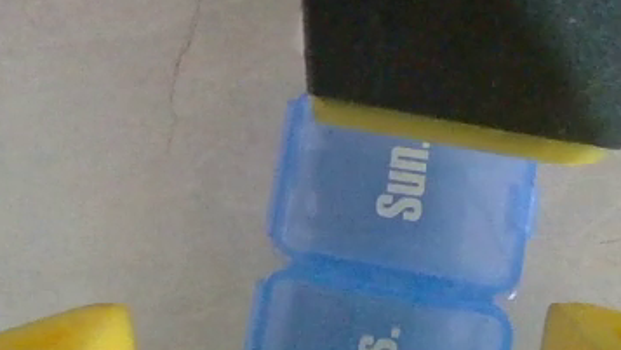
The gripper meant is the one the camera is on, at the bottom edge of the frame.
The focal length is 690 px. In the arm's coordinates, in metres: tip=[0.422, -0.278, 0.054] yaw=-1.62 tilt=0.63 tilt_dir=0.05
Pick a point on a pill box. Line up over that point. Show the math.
Pill box: at (402, 204)
Going straight down, the gripper lands at: (343, 328)
Offset right in the image ≈ 0.009 m
Offset up in the image ≈ 0.018 m
Image right, in the arm's axes = (cos(yaw), sin(yaw)) = (cos(-1.62), sin(-1.62)) = (-0.049, -0.999)
Image up, in the arm's axes = (-sin(yaw), cos(yaw)) = (0.999, -0.049)
Move = offset right × image right + offset up × image up = 0.009 × (-0.049, -0.999) + 0.018 × (0.999, -0.049) = (0.018, -0.010) m
Target = tip + move = (0.422, -0.278) + (0.018, -0.010) = (0.440, -0.288) m
Distance to move = √(0.018² + (-0.010)²) = 0.021 m
Lined up before moving (within 0.02 m)? 0.021 ≥ 0.02, so no
